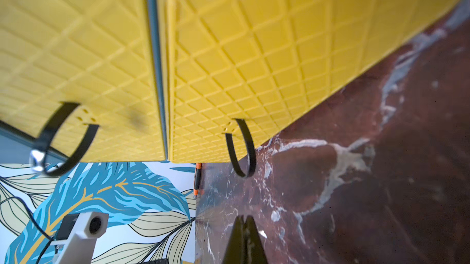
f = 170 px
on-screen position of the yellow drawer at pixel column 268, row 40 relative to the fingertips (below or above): above
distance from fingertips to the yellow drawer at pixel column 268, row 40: 3 inches
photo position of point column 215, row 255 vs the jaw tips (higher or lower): lower
